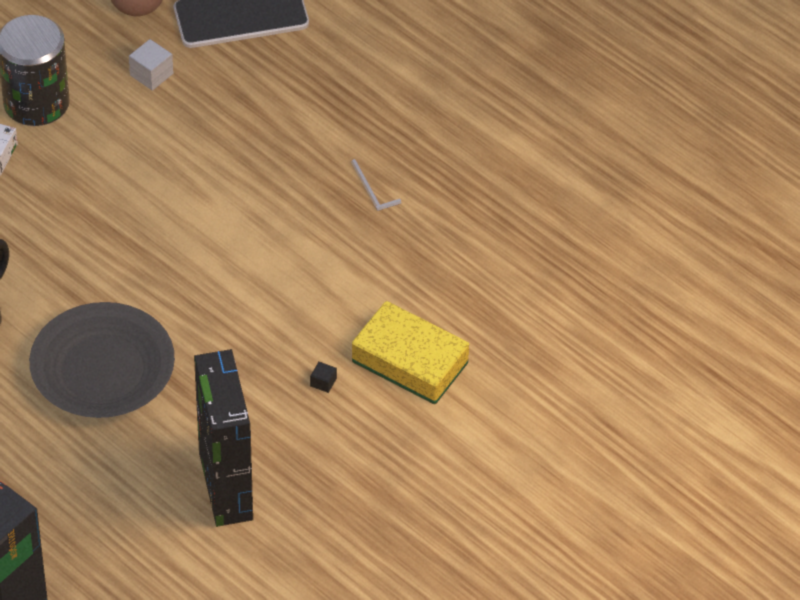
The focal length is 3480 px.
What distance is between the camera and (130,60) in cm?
389.3

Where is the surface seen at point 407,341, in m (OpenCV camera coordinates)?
(0.008, 0.043, 3.646)

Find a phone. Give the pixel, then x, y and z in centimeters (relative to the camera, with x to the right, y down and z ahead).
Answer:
[236,19], at (-18.6, -31.9, 396.0)

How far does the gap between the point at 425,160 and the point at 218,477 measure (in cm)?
54.2

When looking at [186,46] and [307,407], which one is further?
[186,46]

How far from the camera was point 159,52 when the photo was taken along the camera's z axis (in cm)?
389.2

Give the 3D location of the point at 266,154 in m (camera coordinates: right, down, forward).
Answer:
(-0.148, -0.161, 3.847)

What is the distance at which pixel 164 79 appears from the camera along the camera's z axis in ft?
12.825

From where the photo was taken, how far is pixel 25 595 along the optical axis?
3.393m

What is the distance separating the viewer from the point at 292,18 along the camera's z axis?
156.01 inches

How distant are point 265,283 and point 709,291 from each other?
0.477m

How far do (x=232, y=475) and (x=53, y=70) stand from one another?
1.900 feet

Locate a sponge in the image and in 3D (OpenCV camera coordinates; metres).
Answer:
(410,352), at (0.011, 0.055, 3.637)

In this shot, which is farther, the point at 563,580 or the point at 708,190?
the point at 708,190

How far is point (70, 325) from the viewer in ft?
12.069

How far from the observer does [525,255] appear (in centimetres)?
376.5

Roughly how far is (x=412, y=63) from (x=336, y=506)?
24.18 inches

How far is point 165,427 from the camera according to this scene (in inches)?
142.33
